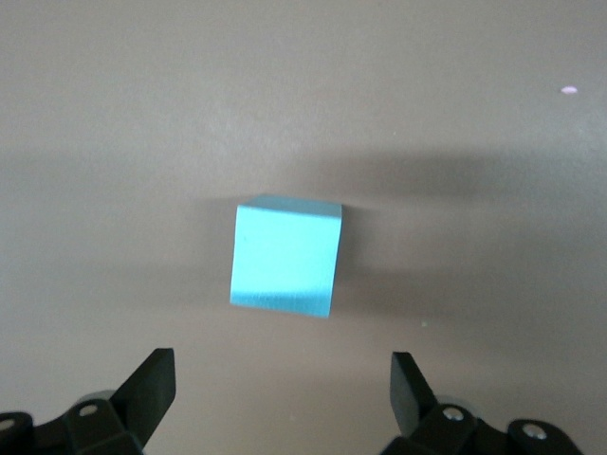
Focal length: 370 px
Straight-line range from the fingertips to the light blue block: 7cm.
